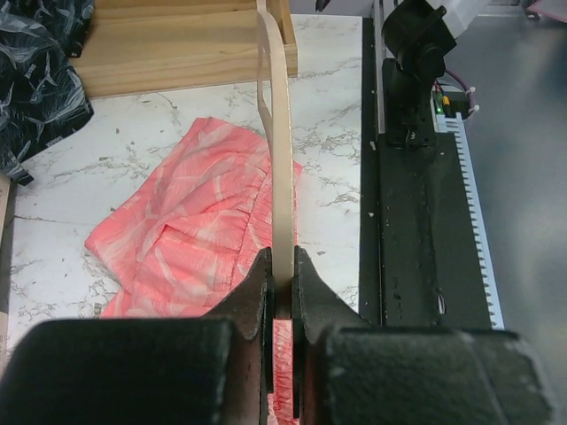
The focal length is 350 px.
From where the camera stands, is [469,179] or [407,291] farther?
[469,179]

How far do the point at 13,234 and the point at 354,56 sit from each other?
1.969ft

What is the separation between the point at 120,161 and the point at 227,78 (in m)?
0.223

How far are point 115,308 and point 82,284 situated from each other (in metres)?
0.063

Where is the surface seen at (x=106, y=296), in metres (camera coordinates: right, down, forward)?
(-0.215, 0.098, 0.407)

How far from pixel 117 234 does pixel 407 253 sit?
0.364m

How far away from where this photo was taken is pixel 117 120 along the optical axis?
55.8 centimetres

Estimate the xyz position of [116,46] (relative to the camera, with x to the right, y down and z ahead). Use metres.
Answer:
(-0.329, -0.320, 0.656)

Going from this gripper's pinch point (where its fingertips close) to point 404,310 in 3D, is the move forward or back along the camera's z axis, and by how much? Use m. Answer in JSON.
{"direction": "forward", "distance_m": 0.235}

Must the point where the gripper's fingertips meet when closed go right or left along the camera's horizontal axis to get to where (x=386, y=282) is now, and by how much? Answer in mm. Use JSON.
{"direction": "right", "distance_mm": 116}

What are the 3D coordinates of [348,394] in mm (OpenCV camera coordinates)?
(5, 16, 30)

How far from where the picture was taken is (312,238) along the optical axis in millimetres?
437

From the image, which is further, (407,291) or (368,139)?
(368,139)

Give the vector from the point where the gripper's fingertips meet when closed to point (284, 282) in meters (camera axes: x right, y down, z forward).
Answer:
(0.001, 0.002, -0.044)

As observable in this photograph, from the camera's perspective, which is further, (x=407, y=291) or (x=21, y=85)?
(x=21, y=85)

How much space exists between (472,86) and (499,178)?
191 millimetres

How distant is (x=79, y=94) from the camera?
1.776 ft

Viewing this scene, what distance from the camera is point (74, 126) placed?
0.545 m

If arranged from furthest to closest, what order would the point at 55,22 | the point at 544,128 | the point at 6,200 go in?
the point at 55,22 > the point at 544,128 > the point at 6,200

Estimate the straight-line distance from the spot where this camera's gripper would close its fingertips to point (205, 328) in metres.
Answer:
0.115

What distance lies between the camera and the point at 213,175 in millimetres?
439

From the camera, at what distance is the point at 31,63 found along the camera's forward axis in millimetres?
541

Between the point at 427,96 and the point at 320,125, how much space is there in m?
0.164

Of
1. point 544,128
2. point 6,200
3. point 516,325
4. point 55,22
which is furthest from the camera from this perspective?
point 55,22

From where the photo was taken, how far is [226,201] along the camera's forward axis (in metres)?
0.421

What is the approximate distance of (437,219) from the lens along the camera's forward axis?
43.9 centimetres

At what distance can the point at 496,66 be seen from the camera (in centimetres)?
59.3
